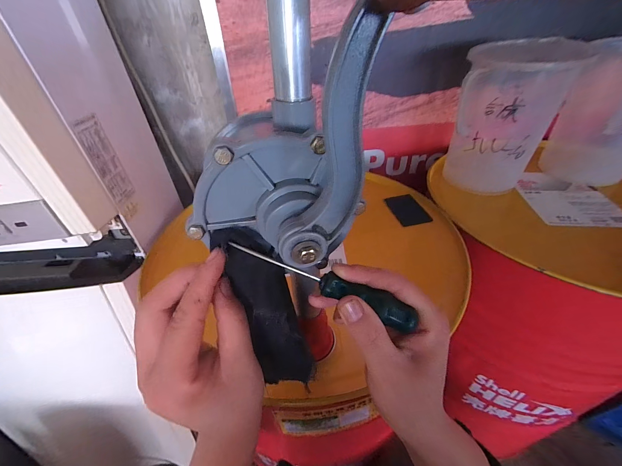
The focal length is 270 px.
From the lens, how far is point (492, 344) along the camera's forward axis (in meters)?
0.575

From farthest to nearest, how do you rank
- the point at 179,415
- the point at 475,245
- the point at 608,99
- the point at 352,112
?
the point at 608,99, the point at 475,245, the point at 179,415, the point at 352,112

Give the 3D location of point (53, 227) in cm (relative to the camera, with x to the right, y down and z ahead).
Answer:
(-38.3, -0.8, 40.1)

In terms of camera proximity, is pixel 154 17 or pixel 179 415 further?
pixel 154 17

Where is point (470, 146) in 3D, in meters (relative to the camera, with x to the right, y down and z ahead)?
(0.343, -0.187, 0.580)

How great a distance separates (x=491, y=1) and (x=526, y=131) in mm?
391

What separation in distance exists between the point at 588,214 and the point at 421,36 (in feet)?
1.714

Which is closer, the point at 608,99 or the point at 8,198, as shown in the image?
the point at 8,198

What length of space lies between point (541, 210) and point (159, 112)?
3.025 ft

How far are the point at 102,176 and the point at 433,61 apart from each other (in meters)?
0.758

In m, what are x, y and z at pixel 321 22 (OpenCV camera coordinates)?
(0.023, -0.463, 0.591)

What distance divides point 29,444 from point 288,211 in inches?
40.32

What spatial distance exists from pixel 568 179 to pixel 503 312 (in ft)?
1.241

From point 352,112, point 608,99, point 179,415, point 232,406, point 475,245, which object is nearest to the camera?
point 352,112

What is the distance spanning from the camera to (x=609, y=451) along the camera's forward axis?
969 mm

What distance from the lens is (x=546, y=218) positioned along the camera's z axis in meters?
0.543

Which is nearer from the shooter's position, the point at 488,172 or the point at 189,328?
the point at 189,328

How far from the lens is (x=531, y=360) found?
1.787ft

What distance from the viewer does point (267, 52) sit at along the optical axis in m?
0.615

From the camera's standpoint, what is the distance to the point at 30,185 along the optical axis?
1.170 feet

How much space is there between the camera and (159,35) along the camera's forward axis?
0.612 m

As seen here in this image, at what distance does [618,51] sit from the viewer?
0.587m

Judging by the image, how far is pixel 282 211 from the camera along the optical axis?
171 mm
